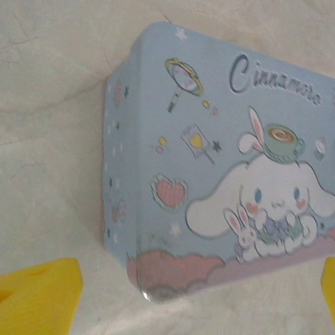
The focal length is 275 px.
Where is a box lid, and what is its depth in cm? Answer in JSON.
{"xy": [245, 160], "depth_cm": 15.1}
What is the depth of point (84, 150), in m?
0.18
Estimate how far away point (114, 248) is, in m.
0.15
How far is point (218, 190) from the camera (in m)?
0.14
